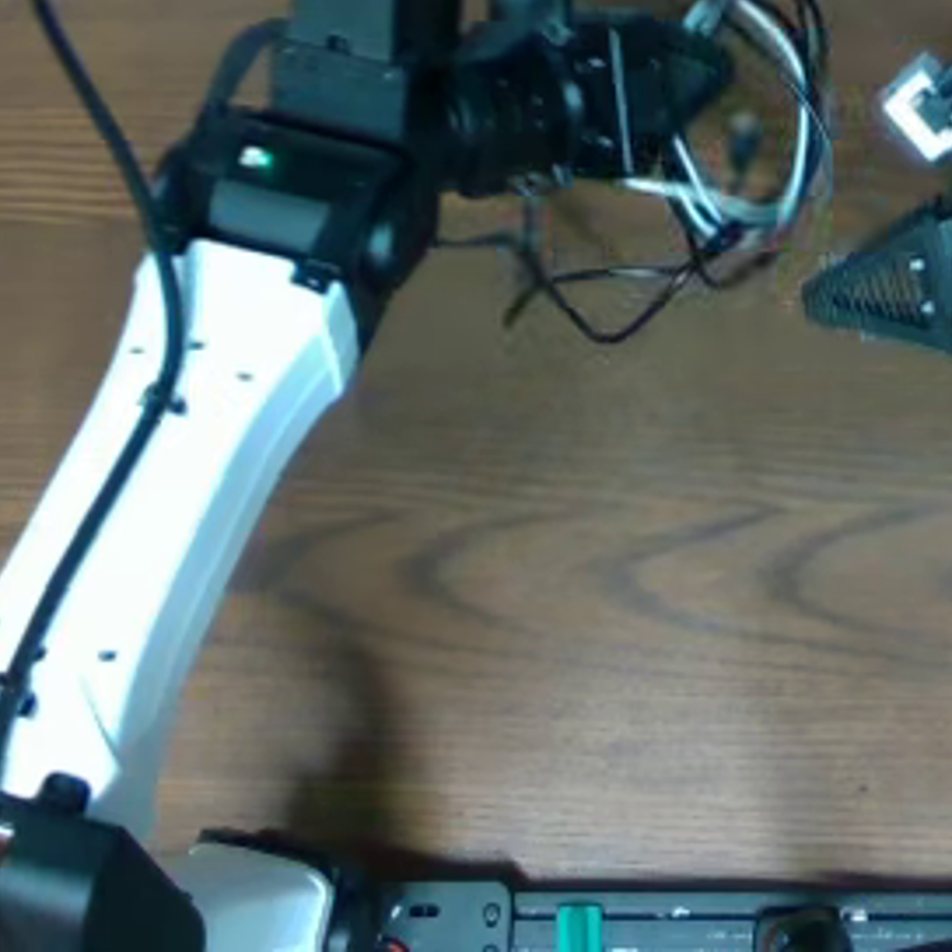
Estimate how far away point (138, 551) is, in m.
0.45
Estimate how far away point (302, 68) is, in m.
0.56
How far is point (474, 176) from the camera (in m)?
0.62
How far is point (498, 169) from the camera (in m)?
0.62
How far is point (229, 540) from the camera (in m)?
0.49
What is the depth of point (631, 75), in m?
0.62
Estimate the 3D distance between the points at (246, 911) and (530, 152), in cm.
30.9
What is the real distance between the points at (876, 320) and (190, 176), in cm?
33.5
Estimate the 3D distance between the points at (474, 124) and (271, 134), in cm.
9.3
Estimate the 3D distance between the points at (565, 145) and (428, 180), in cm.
9.8
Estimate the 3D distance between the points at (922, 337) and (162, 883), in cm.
41.0
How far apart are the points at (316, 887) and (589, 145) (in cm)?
33.7
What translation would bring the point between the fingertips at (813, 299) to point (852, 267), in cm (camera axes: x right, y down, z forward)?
1.6, -1.4, -2.0
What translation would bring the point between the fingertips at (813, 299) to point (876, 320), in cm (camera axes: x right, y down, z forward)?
2.8, 1.0, -1.6
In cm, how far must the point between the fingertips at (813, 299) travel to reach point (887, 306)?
3.5
